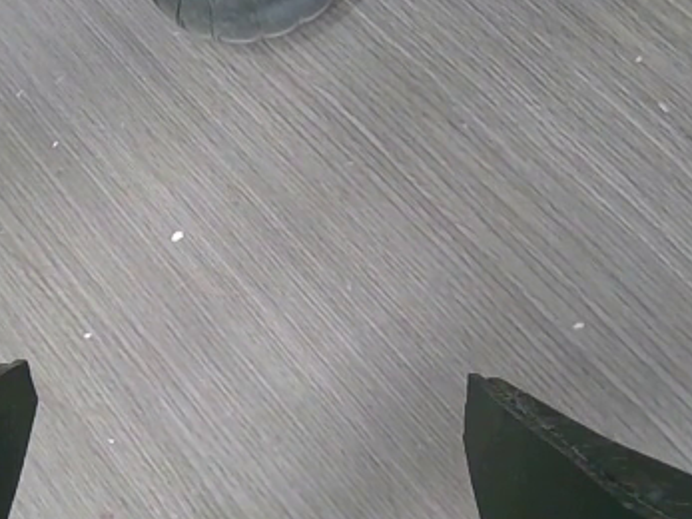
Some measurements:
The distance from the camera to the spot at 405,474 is 315 mm.
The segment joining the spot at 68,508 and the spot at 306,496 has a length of 111 mm.
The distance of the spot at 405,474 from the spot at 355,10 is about 199 mm.
